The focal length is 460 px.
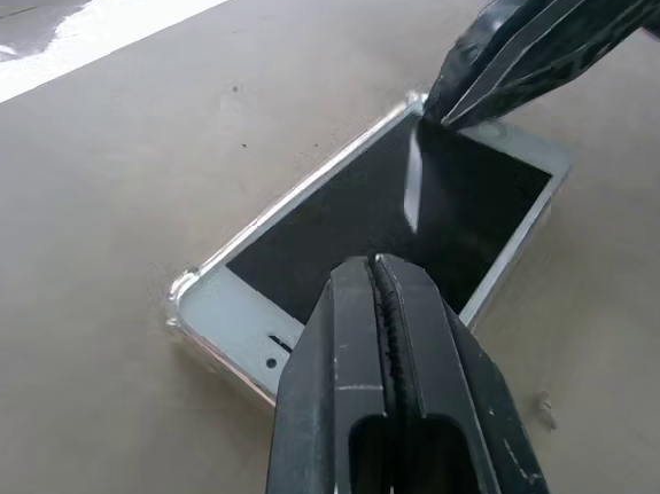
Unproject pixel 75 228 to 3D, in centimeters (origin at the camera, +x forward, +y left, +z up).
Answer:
(12.2, 6.9, 0.5)

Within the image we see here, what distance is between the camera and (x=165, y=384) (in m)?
0.103

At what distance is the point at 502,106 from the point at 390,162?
3.9 cm

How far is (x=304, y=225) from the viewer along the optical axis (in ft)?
0.404

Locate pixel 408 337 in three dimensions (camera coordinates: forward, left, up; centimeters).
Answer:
(6.6, -1.1, -1.3)

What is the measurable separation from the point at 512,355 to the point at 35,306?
0.121 metres

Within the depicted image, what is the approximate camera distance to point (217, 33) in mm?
177

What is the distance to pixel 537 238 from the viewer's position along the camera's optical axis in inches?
5.58

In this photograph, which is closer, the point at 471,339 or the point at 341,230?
the point at 471,339

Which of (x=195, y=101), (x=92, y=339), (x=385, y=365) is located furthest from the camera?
(x=195, y=101)

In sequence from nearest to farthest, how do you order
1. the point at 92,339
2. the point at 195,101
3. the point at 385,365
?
the point at 385,365 < the point at 92,339 < the point at 195,101

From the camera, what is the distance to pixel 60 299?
0.111 m

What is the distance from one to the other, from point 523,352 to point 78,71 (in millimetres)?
168

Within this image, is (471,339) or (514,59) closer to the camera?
(471,339)

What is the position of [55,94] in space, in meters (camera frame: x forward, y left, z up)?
(0.148, 0.091, 0.051)

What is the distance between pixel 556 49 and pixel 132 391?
13.9 centimetres

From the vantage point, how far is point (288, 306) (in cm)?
10.9

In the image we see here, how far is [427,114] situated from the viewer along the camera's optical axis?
0.149 m

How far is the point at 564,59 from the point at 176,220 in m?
0.117

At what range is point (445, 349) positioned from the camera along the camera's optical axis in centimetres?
6.5

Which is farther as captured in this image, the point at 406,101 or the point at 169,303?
the point at 406,101

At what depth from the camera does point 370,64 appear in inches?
7.05
